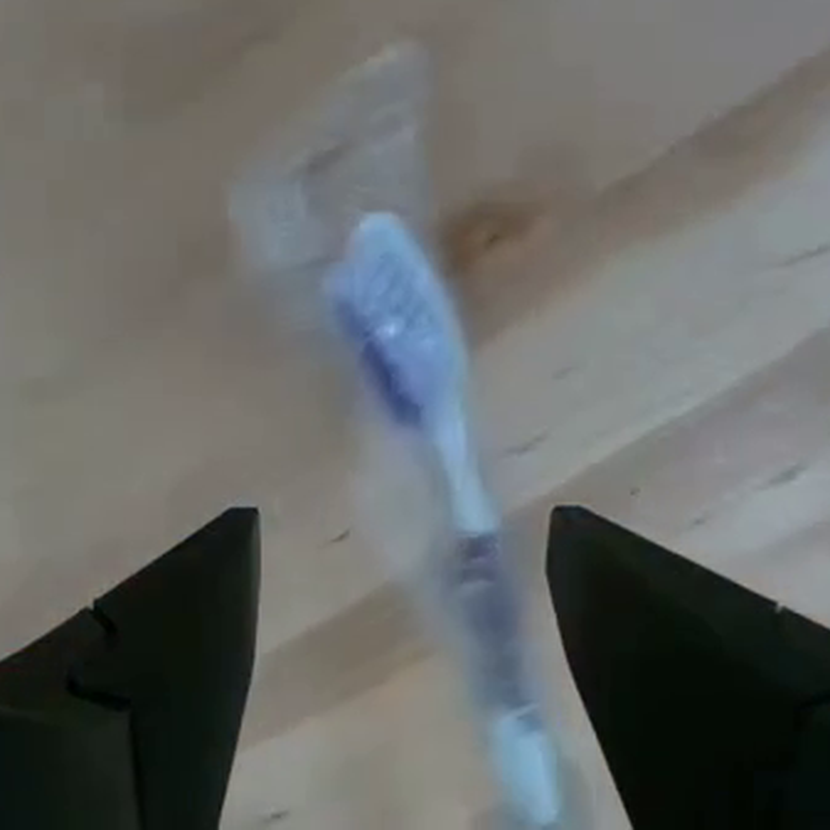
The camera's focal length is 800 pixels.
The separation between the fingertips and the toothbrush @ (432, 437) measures 0.03 m.
